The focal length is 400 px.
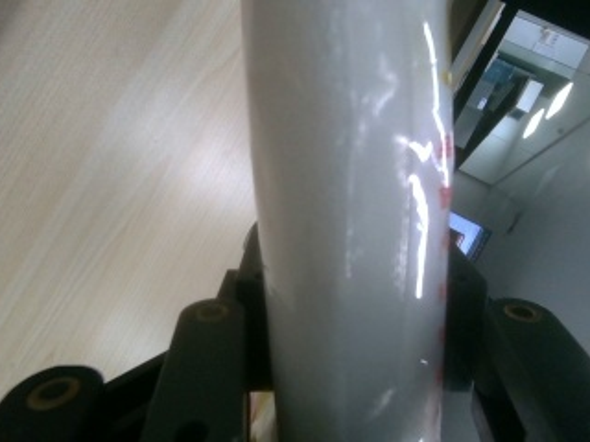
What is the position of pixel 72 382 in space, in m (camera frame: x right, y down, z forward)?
(-0.034, 0.025, 0.062)

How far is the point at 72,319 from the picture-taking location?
25.5cm

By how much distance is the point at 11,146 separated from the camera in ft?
0.560

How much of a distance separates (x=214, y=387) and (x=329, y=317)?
0.020 m

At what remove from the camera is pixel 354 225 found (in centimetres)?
6.2

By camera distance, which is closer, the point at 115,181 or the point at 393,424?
the point at 393,424

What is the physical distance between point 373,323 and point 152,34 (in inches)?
7.99

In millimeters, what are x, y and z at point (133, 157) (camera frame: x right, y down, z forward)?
(-96, -38, 242)

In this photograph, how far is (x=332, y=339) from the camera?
65 mm

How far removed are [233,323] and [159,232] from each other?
245 millimetres

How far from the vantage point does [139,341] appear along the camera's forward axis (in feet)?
1.165

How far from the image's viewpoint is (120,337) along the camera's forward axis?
0.321 meters

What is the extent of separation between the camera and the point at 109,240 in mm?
255

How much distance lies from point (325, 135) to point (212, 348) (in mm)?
38

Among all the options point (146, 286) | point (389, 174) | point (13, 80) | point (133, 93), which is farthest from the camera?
point (146, 286)

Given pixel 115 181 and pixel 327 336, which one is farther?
pixel 115 181

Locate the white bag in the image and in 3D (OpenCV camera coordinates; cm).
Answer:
(349, 164), at (0.8, -0.8, 6.0)

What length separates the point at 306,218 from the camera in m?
0.063
